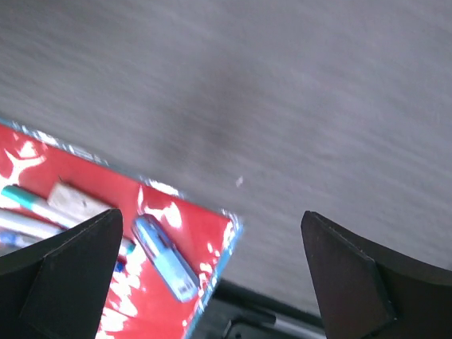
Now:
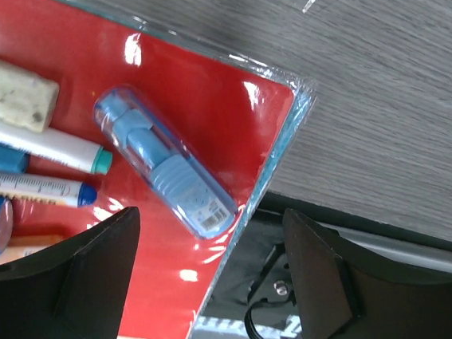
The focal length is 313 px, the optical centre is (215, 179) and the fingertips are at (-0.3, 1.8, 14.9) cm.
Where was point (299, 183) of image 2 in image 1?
[242, 276]
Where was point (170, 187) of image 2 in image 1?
[164, 268]
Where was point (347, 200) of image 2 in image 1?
[276, 291]
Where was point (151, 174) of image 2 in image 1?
[156, 260]
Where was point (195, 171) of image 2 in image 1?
[179, 260]
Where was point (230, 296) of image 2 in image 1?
out of view
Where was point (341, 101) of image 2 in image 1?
[261, 228]
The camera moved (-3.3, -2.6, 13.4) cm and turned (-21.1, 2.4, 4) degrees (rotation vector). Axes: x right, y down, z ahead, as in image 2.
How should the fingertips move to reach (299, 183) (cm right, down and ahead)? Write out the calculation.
Same point in image 1: (242, 276)
Lens distortion: small
With the camera's turn undone = (242, 276) rotated by (21.1, -2.4, -4) degrees = (230, 156)
Shift in x = 230 - 299 = -69 px
Pixels from centre = 230 - 215 = 15 px
Depth = (focal length * move right - pixels from centre * move ahead) / shift = (313 * (-3.3) - 15 * 13.4) / (-69) = (-1032.9 - 201) / (-69) = -1233.9 / (-69) = 17.9 cm
Right of the camera = (x - centre x) * depth / focal length = (299 - 215) * 17.9 / 313 = 4.8 cm
Down from the camera = (y - centre y) * depth / focal length = (183 - 179) * 17.9 / 313 = 0.2 cm
Offset = (right, down, depth) - fingertips = (4.8, 0.2, 17.9) - (-0.3, 1.8, 14.9) = (5.1, -1.6, 3.0) cm
Between the fingers? no
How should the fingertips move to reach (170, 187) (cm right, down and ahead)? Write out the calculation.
Same point in image 1: (164, 268)
Lens distortion: small
With the camera's turn undone = (164, 268) rotated by (21.1, -2.4, -4) degrees = (155, 154)
Shift in y = 154 - 187 = -33 px
Pixels from centre = 154 - 179 = -25 px
Depth = (focal length * move down - pixels from centre * move ahead) / shift = (313 * (-2.6) - (-25) * 13.4) / (-33) = (-813.8 - (-335)) / (-33) = -478.8 / (-33) = 14.5 cm
Right of the camera = (x - centre x) * depth / focal length = (170 - 215) * 14.5 / 313 = -2.1 cm
Down from the camera = (y - centre y) * depth / focal length = (187 - 179) * 14.5 / 313 = 0.4 cm
Offset = (right, down, depth) - fingertips = (-2.1, 0.4, 14.5) - (-0.3, 1.8, 14.9) = (-1.8, -1.4, -0.4) cm
Between the fingers? maybe
